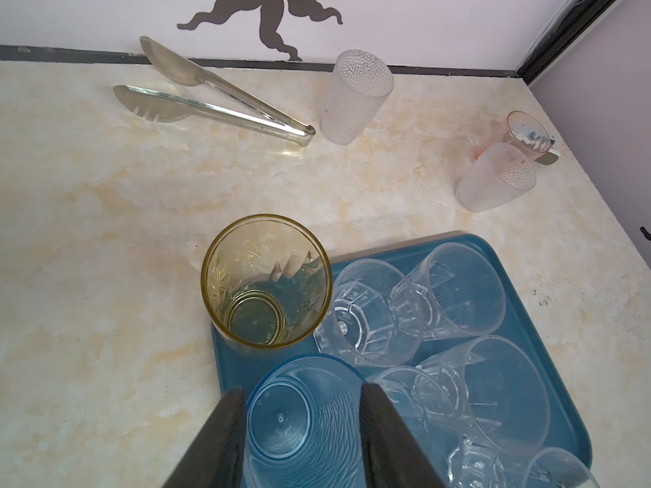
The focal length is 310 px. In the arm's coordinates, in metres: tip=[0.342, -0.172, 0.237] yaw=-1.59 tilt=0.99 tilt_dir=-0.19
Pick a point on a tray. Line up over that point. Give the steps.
Tray: pixel (241, 372)
Where the gripper would land: (240, 410)
Error right in the picture ~ -0.002 m
Error up in the picture ~ 0.029 m
Picture right, in the arm's axes = (cos(yaw), sin(yaw)) = (cos(-1.59), sin(-1.59)) = (-0.019, -1.000)
Picture up, in the arm's axes = (-sin(yaw), cos(yaw)) = (1.000, -0.019)
Move = error right * picture right + error up * picture up = -0.002 * (-0.019, -1.000) + 0.029 * (1.000, -0.019) = (0.029, 0.001) m
New position = tip + move = (0.342, -0.172) + (0.029, 0.001) = (0.371, -0.171) m
Distance to move = sqrt(0.029**2 + 0.001**2) = 0.029 m
Lined up before the move (within 0.02 m)? 0.029 >= 0.02, so no
